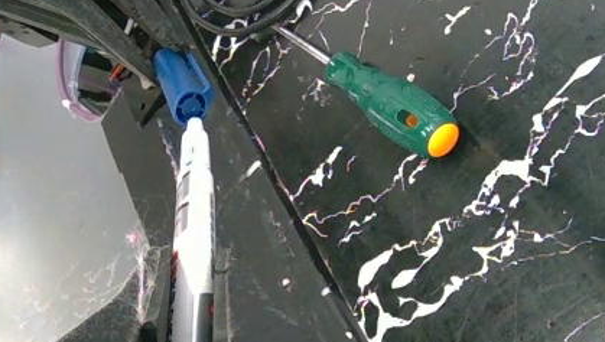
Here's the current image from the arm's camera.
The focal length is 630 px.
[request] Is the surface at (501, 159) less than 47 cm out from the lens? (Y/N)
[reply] Y
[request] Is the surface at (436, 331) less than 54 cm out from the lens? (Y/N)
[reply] Y
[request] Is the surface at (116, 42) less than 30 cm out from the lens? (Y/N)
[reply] Y
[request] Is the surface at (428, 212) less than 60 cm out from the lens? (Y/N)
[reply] Y
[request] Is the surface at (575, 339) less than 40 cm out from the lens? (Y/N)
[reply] Y
